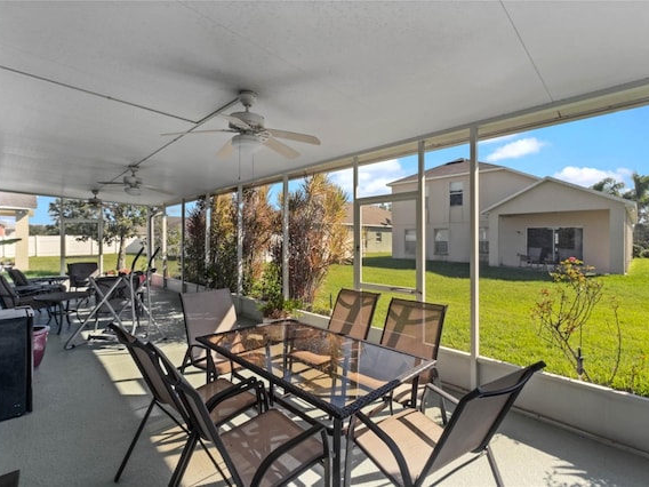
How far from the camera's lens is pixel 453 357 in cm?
339

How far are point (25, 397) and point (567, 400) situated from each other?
4.54 m

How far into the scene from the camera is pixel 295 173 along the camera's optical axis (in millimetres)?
5674

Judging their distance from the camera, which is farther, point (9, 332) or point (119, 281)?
point (119, 281)

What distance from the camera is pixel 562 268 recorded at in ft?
9.92

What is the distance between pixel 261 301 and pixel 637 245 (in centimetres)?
525

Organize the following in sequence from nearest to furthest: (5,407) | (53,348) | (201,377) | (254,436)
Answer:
1. (254,436)
2. (5,407)
3. (201,377)
4. (53,348)

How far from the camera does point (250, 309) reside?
6.39 m

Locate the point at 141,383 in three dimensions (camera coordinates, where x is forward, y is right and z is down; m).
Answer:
(3.36, -1.91, 1.46)

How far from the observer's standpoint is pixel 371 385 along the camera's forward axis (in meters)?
1.92

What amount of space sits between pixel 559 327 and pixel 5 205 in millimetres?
12277

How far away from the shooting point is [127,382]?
11.1 ft

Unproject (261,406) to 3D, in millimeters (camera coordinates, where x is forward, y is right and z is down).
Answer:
(2307, -452, 1159)

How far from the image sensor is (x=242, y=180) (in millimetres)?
6576

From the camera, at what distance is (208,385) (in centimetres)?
250

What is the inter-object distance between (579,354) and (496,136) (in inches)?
84.3

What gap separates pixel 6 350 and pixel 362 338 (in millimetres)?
3045

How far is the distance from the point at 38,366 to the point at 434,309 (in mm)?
4413

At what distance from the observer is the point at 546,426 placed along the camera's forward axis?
2.68 meters

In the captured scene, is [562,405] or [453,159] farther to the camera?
[453,159]

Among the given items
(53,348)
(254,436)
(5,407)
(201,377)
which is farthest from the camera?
(53,348)

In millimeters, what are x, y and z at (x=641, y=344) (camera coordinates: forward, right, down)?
(2841, 2765, 883)
